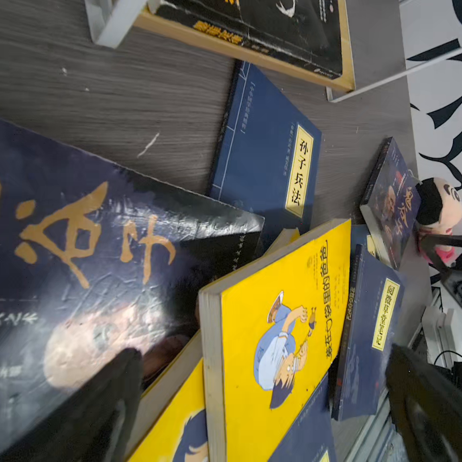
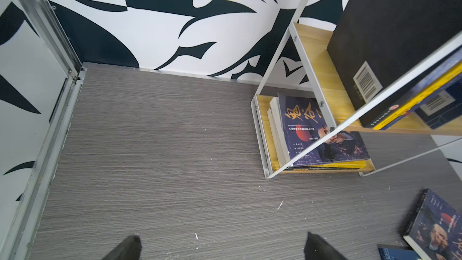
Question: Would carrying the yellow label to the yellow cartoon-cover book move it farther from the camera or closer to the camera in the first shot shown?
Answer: closer

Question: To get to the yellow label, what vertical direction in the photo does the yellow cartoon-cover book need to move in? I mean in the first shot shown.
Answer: up

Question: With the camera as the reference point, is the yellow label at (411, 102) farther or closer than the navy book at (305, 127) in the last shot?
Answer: closer

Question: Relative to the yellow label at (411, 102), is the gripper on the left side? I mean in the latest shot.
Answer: yep

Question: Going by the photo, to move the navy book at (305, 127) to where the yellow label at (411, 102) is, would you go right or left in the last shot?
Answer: right

